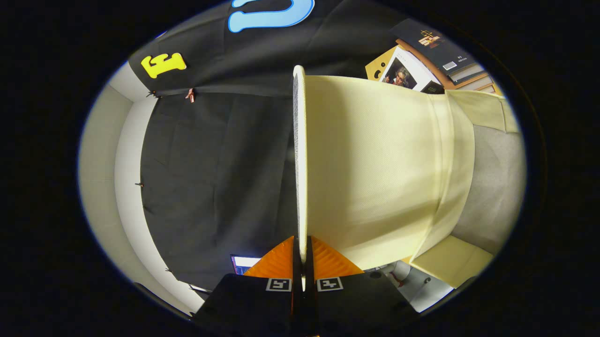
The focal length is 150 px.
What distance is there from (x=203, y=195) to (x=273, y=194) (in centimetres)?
43.8

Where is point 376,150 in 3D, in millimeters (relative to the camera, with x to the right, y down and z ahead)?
(77, -30, 150)

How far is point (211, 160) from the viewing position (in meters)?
0.80

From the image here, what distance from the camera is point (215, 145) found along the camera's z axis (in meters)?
0.80

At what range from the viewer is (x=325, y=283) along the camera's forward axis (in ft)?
0.21

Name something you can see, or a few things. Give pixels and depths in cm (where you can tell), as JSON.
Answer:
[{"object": "black cloth wall", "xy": [211, 164], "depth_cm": 79.4}, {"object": "lit screen", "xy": [243, 263], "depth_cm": 63.4}, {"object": "printed picture card", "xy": [403, 72]}]

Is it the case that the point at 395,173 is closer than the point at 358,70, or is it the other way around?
the point at 395,173

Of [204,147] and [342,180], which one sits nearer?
[342,180]

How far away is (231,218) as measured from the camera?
2.647 ft

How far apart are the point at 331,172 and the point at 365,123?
7.1cm

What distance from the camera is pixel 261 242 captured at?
83.9cm

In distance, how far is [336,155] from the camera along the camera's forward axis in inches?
5.82

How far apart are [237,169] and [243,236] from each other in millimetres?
468

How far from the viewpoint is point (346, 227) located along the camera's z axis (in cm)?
16.1

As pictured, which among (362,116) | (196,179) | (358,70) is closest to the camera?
(362,116)

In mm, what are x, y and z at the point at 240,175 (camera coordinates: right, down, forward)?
(-359, 7, 826)

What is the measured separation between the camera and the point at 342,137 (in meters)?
0.14

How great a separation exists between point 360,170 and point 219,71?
930mm
